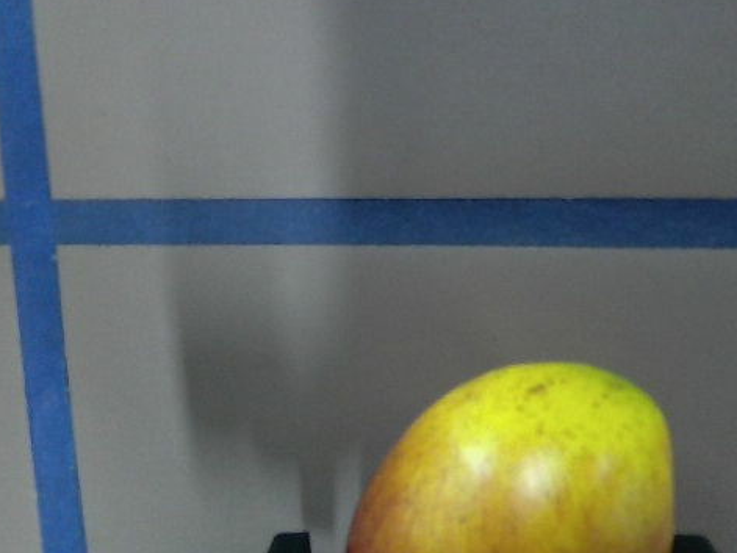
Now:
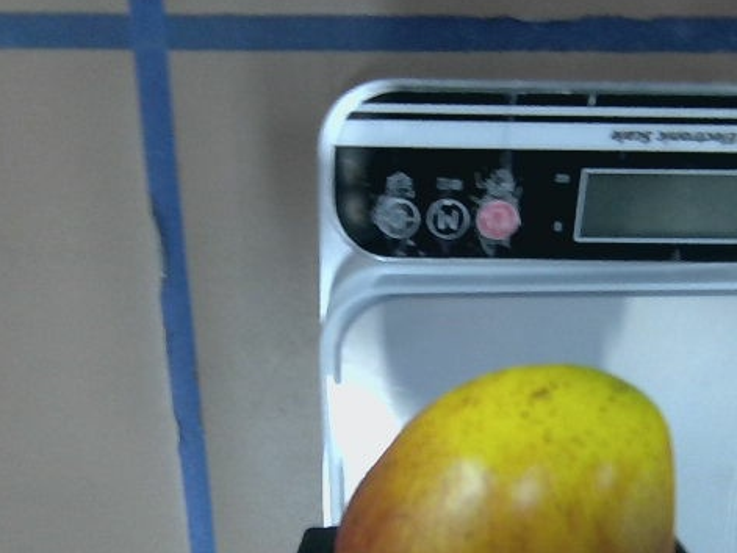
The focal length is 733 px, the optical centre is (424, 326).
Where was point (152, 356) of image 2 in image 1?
out of view
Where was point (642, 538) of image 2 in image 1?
moved
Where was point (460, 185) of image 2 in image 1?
out of view
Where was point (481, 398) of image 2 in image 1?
moved
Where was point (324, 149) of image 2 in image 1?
out of view
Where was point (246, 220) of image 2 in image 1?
out of view
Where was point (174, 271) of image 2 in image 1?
out of view
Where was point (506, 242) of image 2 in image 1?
out of view
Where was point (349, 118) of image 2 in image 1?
out of view
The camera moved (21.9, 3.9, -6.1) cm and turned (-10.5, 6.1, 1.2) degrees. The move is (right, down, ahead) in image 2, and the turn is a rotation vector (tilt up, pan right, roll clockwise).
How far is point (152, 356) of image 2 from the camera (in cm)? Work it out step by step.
Same point in image 1: out of view, so can't triangulate
Depth by eye ≈ 26.1 cm
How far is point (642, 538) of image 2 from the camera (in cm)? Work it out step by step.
Same point in image 1: it moved, so can't triangulate
Depth by eye ≈ 11.8 cm
